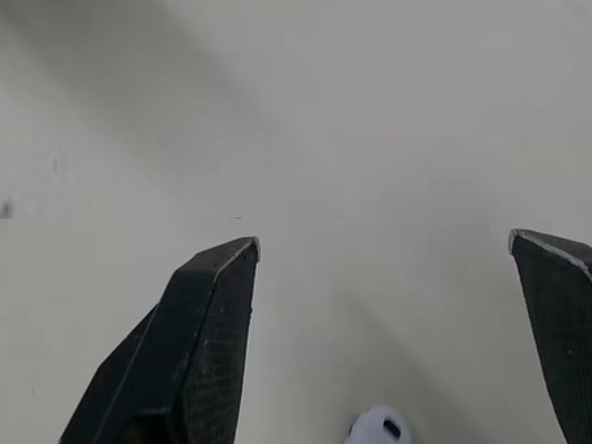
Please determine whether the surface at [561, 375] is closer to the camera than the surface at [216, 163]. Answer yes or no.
Yes.
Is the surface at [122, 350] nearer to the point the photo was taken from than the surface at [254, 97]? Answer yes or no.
Yes.
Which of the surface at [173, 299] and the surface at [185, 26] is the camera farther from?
The surface at [185, 26].
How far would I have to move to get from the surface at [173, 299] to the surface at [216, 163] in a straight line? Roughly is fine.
Approximately 4 inches.
